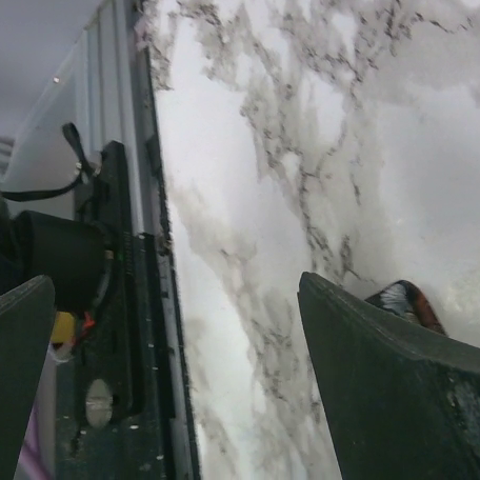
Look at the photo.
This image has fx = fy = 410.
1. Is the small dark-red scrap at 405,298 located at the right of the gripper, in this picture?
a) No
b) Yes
b)
